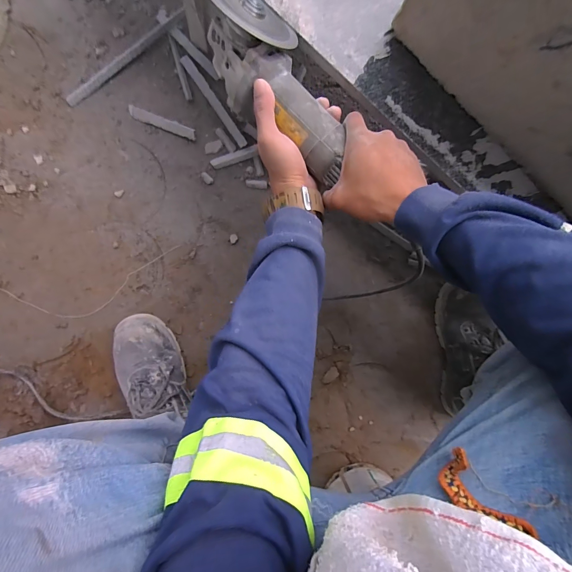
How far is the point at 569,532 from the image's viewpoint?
0.723 feet

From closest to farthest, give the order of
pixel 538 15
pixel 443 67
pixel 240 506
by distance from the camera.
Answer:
pixel 240 506 < pixel 538 15 < pixel 443 67

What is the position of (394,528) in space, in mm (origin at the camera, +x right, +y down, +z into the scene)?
(76, 170, 220)

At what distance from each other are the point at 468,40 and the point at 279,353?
35.7cm

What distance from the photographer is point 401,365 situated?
658 mm

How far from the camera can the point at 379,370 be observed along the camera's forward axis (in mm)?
652

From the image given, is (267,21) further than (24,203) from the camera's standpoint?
No

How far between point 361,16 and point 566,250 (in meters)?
0.331

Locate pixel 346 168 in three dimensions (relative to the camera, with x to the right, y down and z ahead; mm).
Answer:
(61, -118, 317)

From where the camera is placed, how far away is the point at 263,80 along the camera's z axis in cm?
31.6

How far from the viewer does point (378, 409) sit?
0.651 meters

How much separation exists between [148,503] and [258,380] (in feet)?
0.363

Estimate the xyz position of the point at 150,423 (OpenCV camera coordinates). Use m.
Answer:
(-0.157, 0.159, 0.364)

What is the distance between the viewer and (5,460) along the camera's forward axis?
17.5cm

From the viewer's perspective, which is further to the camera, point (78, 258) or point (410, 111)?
point (78, 258)

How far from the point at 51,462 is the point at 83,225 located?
1.576 feet

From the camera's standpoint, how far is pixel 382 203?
0.292 meters

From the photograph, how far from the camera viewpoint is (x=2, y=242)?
21.99 inches

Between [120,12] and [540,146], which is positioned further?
[120,12]

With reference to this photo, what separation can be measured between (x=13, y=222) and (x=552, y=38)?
2.497 feet

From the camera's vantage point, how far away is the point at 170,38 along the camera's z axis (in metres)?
0.571

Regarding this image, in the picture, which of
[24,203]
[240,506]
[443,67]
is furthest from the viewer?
[24,203]

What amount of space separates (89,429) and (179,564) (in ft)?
0.584
